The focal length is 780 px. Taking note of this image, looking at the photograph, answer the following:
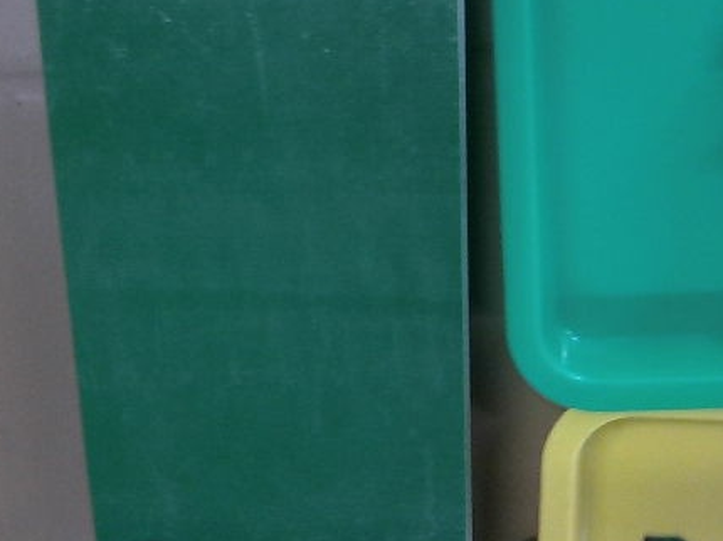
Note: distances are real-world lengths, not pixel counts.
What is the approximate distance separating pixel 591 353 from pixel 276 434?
140mm

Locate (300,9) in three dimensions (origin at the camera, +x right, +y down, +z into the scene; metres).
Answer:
(-0.021, -0.089, 0.263)

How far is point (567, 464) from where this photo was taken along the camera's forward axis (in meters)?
0.33

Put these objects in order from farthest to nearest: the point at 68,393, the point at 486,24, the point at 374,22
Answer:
the point at 68,393
the point at 486,24
the point at 374,22

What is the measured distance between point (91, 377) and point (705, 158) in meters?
0.27

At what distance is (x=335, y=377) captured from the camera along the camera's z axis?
0.949ft

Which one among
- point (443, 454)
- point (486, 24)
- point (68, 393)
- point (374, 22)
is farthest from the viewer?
point (68, 393)

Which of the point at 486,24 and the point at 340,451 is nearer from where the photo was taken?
the point at 340,451

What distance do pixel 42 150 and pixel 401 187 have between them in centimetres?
18.3

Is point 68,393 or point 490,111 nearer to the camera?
point 490,111

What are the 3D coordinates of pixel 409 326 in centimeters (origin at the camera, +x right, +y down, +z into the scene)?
(1.7, 2.1, 28.3)

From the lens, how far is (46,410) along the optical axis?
1.251 ft

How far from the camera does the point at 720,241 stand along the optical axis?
0.33 m

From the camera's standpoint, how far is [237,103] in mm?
271

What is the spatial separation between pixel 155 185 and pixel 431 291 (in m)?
0.11

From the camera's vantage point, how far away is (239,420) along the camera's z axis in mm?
295

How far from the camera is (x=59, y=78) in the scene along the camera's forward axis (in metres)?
0.27

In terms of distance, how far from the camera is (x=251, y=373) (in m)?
0.29

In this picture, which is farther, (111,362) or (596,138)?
(596,138)

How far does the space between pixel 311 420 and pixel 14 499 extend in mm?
197

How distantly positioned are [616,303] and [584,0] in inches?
5.06

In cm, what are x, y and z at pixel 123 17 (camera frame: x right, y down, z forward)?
(-8.2, -8.8, 26.8)

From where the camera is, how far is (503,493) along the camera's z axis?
369 mm
